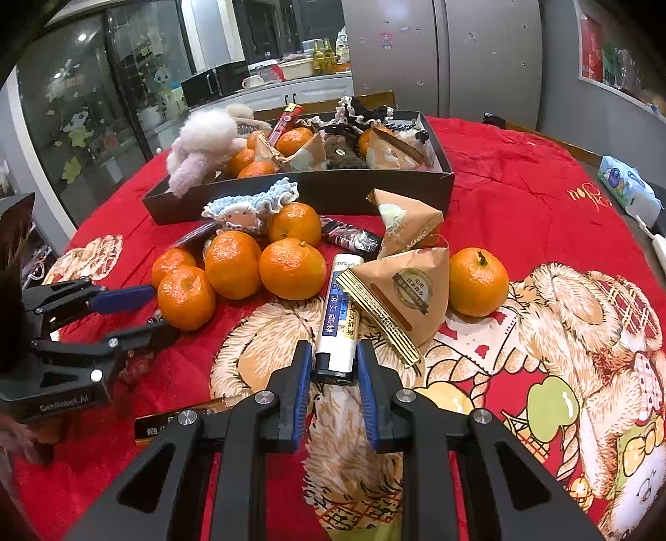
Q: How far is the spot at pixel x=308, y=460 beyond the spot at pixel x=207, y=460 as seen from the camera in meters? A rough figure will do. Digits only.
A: 0.04
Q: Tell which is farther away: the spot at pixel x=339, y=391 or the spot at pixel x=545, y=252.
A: spot at pixel x=545, y=252
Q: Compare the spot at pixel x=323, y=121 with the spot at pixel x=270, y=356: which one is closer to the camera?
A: spot at pixel x=270, y=356
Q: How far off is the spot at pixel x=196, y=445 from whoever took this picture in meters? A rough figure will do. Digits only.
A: 0.05
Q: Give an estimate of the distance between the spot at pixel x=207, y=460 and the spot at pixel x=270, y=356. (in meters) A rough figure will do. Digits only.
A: 0.07
